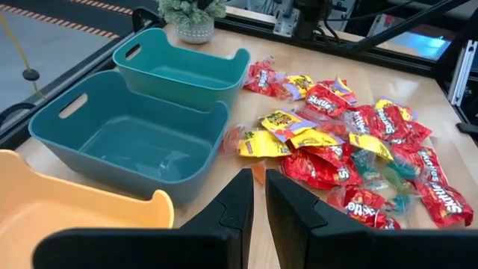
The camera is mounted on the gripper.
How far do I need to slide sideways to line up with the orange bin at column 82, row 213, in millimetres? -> 191 mm left.
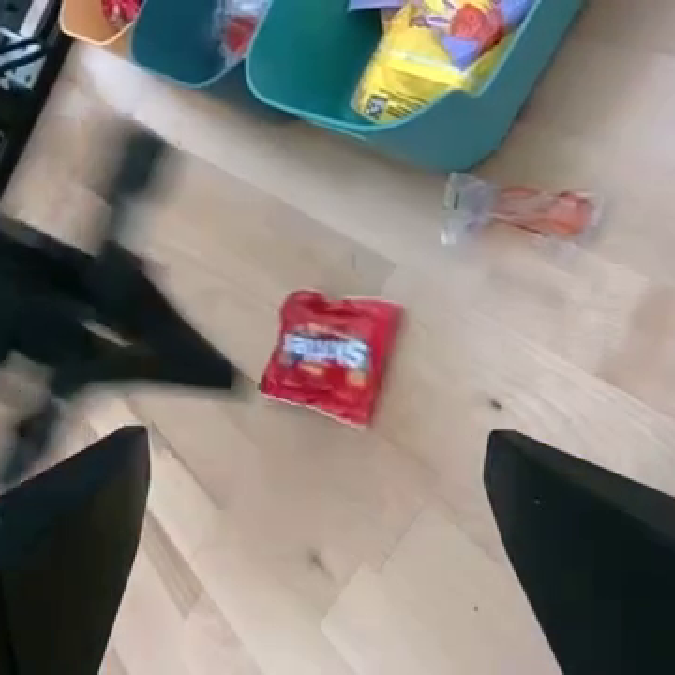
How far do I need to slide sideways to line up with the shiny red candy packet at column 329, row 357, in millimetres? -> 27 mm right.
